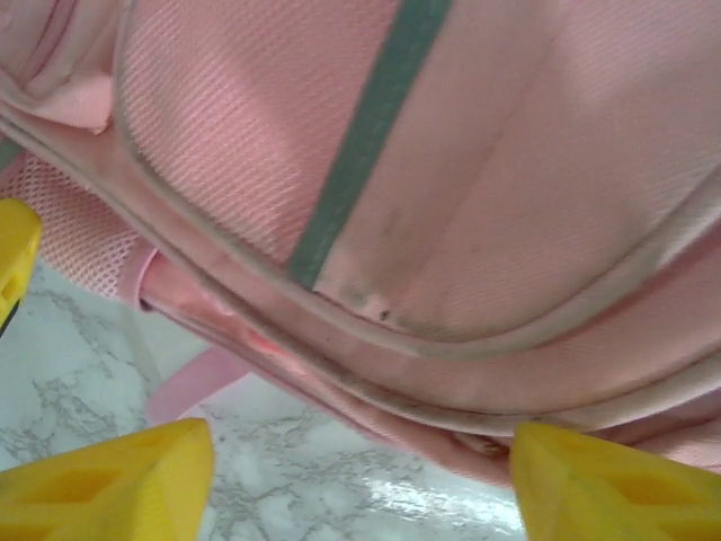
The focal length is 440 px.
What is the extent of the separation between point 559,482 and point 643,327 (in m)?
0.032

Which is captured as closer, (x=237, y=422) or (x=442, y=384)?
(x=442, y=384)

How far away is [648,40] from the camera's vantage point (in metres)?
0.074

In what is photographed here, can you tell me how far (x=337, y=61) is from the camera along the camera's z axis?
9.7 centimetres

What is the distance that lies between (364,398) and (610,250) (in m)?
0.072

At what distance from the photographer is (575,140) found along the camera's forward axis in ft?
0.268

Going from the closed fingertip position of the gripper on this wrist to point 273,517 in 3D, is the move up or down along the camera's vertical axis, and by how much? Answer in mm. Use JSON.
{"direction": "down", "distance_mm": 79}

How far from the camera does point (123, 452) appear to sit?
0.075 meters

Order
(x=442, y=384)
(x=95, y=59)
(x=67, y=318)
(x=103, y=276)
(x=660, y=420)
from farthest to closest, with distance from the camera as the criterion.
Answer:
(x=67, y=318), (x=103, y=276), (x=95, y=59), (x=442, y=384), (x=660, y=420)

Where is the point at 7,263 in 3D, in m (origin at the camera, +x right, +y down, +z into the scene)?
(-0.130, -0.004, 0.161)

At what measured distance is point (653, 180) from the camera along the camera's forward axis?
75 mm

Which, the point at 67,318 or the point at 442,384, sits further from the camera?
the point at 67,318

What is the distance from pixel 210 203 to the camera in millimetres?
117

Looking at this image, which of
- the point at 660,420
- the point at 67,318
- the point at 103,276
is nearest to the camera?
the point at 660,420

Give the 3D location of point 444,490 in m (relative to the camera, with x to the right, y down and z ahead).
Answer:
(0.034, 0.088, 0.179)

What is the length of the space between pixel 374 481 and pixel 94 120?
177mm

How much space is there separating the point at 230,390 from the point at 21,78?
0.499 feet

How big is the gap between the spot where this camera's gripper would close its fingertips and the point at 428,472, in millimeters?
103

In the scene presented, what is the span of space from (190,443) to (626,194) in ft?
0.302

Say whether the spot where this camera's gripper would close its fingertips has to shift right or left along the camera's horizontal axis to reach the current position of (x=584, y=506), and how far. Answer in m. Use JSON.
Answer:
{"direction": "right", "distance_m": 0.032}

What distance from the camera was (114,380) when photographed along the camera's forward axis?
24.6 cm

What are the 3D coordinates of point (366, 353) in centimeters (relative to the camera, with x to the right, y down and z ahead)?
(0.2, 2.1, 12.0)

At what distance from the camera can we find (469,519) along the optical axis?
0.176 meters

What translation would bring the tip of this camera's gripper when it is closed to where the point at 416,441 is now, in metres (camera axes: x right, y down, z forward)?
(0.014, 0.009, 0.026)

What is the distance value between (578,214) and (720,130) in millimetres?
24

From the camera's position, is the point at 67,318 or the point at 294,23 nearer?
the point at 294,23

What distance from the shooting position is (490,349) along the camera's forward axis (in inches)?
3.64
